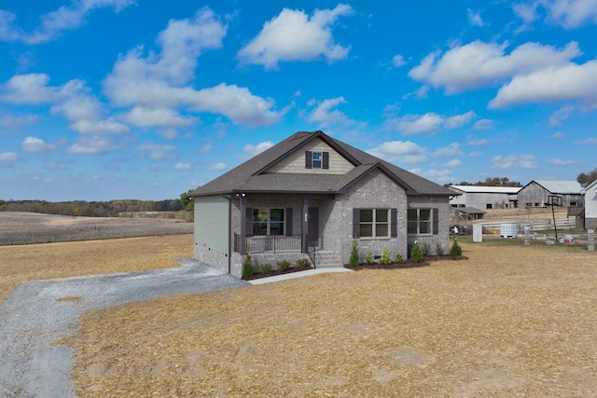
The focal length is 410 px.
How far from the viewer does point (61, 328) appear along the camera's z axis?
1015cm

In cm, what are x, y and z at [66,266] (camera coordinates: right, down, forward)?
(-1232, 357, 2158)

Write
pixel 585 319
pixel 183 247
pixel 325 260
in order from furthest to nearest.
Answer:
pixel 183 247
pixel 325 260
pixel 585 319

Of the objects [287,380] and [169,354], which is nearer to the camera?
[287,380]

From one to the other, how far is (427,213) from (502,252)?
6881mm

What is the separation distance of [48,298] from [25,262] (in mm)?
11959

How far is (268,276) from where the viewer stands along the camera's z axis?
16.9 meters

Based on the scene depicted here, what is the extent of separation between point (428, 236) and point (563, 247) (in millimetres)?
12334

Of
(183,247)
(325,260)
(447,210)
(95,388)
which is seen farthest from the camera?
(183,247)

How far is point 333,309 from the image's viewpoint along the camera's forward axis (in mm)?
11492

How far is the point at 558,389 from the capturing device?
254 inches

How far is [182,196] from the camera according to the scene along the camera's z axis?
74.4 m

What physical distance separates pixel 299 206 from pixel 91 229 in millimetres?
33919

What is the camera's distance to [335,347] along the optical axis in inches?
333

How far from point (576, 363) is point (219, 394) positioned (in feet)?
21.2

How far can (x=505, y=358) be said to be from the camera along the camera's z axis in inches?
308

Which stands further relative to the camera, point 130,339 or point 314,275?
point 314,275

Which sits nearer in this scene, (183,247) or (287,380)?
(287,380)

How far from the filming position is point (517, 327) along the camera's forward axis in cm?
977

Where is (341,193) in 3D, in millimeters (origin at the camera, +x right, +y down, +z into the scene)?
(1985, -256, 18578)

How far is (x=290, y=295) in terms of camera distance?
13422 mm

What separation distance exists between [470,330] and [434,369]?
9.22 feet

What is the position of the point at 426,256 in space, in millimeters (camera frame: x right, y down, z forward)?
(6753, 3045, 21375)
